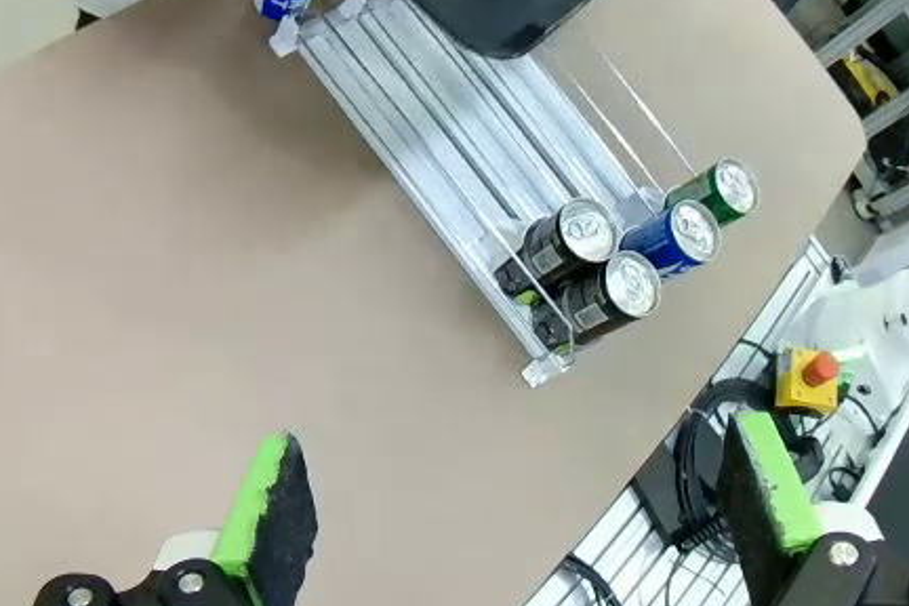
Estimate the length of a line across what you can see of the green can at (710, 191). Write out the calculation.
True size ≈ 4.6 cm
Endpoints: (700, 175), (729, 221)
Size in the image = √((729 − 700)² + (221 − 175)²) = 54 px
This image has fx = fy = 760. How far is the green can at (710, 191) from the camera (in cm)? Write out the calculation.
Distance = focal length × true size ÷ size in the image = 760 × 4.6 ÷ 54 = 64.7 cm
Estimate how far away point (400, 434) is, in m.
0.57
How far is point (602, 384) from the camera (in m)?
0.67
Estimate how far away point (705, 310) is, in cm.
74.9
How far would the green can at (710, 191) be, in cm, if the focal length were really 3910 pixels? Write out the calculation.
Distance = focal length × true size ÷ size in the image = 3910 × 4.6 ÷ 54 = 333.1 cm
